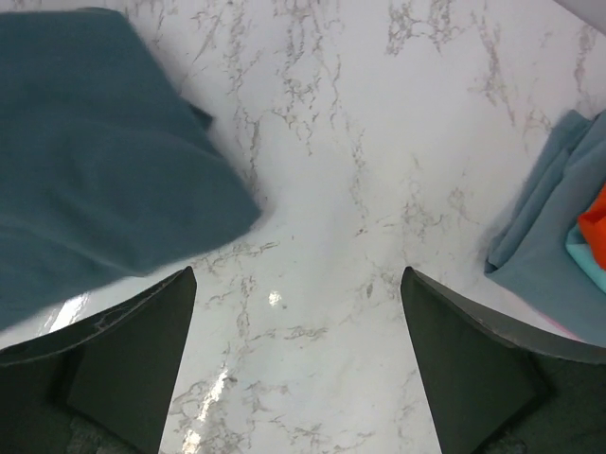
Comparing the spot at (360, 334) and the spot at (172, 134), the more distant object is the spot at (360, 334).
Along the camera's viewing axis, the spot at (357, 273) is 34.7 cm out.
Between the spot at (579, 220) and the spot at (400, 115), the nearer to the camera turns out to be the spot at (579, 220).
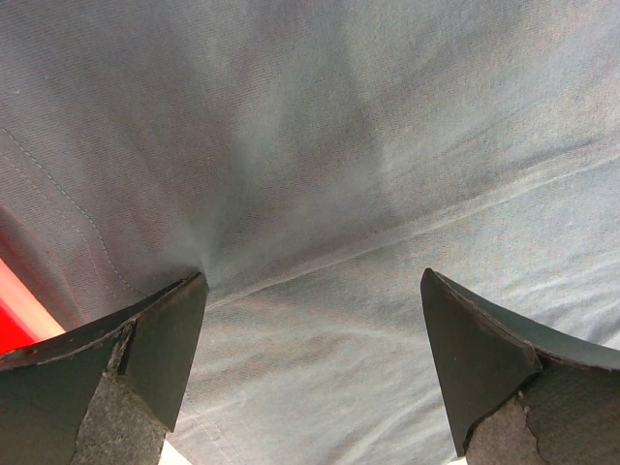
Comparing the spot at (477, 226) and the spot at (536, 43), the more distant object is the spot at (477, 226).
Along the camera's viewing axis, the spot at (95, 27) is 11.0 cm out.
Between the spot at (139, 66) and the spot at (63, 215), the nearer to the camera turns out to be the spot at (139, 66).
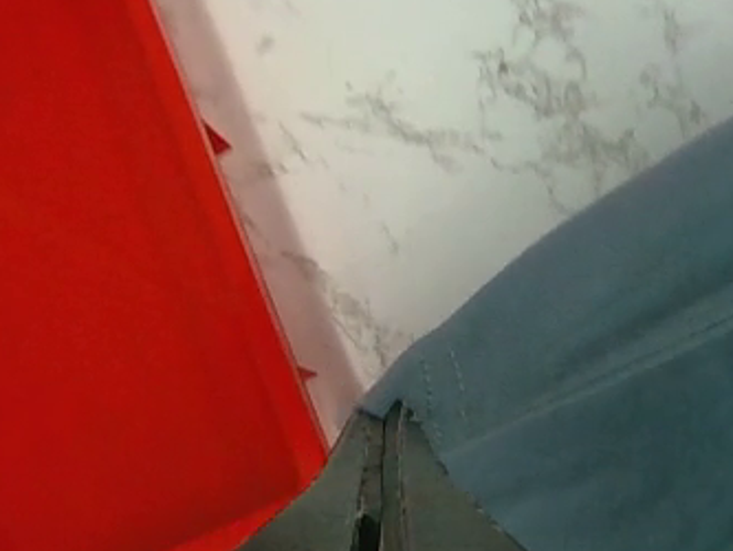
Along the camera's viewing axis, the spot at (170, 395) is 49.2 cm out.
